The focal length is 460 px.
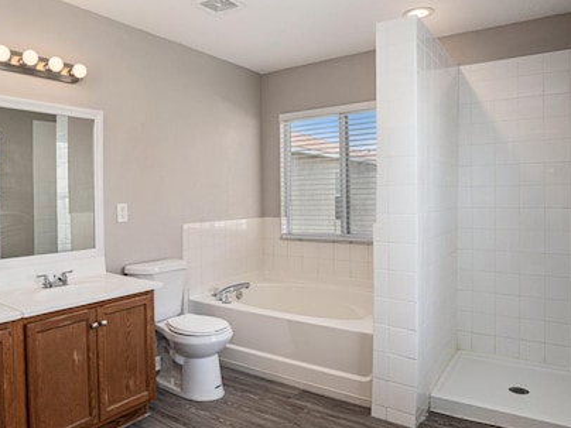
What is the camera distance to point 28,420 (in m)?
2.10

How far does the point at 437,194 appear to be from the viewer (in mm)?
3134

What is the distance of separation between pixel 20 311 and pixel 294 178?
2.94 metres

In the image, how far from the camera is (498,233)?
12.0 ft

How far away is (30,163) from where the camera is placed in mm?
2599

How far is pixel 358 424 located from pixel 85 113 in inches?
99.7

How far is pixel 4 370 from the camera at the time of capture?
199 cm

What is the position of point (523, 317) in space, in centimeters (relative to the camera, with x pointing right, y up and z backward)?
(171, -74, -361)

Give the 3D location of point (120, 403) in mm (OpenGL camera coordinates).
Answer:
(-921, -1054, -2532)

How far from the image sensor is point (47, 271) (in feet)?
8.71

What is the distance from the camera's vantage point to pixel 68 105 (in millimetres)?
2768

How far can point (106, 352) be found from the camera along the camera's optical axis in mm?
2445

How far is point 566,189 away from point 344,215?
1.66 m

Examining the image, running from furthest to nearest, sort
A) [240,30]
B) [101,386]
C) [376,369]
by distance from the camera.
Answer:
[240,30] > [376,369] > [101,386]

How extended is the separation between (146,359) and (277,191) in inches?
91.1

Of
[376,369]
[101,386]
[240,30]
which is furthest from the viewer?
[240,30]

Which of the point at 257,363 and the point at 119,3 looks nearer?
the point at 119,3

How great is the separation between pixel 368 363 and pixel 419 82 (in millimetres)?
1746

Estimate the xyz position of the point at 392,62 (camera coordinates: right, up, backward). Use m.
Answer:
(0.60, 0.87, -2.70)

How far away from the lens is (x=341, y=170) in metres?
4.33

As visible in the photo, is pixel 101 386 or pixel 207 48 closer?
pixel 101 386

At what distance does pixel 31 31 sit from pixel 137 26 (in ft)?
2.63
